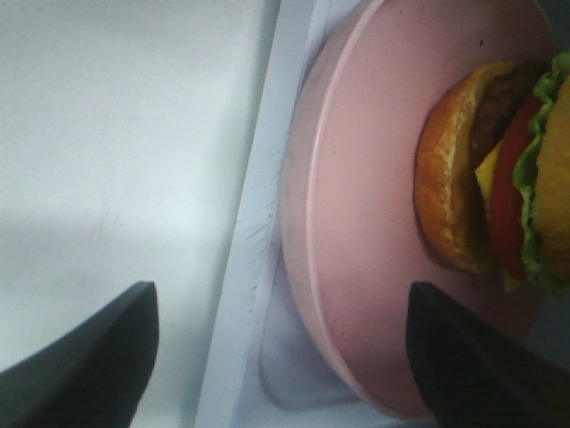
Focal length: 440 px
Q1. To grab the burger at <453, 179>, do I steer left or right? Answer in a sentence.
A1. For the burger at <453, 179>, it's right.

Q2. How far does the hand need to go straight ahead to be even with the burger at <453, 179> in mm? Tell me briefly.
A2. 83 mm forward.

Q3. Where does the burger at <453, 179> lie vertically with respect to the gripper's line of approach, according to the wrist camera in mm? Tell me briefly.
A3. Approximately 9 mm up.

